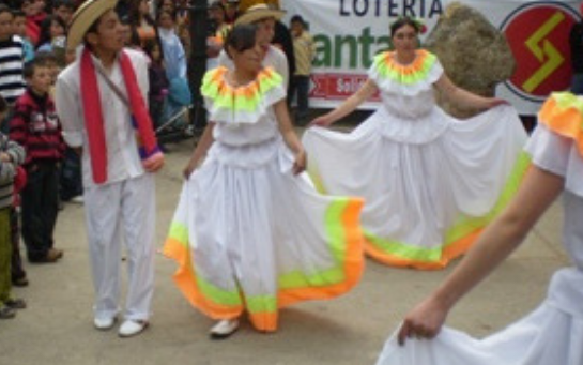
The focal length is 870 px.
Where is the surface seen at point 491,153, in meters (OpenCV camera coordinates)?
(1.52, -0.22, 6.71)

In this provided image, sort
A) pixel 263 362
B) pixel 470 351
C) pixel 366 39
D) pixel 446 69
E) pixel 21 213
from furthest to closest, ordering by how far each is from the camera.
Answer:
1. pixel 366 39
2. pixel 446 69
3. pixel 21 213
4. pixel 263 362
5. pixel 470 351

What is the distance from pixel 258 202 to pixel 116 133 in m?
0.94

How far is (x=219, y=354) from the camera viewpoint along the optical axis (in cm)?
484

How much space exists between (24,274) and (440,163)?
10.4ft

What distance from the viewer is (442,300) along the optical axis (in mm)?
2509

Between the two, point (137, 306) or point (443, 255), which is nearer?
point (137, 306)

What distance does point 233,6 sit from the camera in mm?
13724

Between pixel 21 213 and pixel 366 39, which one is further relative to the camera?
pixel 366 39

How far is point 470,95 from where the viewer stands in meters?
6.39

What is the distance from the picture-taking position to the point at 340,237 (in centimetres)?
515

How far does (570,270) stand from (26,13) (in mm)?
8816

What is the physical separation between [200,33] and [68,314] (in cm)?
654

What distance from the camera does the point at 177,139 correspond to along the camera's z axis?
37.5 ft

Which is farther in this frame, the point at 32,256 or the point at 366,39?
the point at 366,39

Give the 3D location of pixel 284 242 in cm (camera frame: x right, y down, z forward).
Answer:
(-5, 36, 522)

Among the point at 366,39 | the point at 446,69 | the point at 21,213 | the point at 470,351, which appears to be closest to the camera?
the point at 470,351

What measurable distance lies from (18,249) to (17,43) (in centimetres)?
231

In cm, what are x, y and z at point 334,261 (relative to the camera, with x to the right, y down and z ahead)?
(25, 47, 517)

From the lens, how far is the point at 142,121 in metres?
5.12

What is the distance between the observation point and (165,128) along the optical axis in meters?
11.0

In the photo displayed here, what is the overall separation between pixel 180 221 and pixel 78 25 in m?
1.32

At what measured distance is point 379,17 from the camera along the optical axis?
1273 centimetres
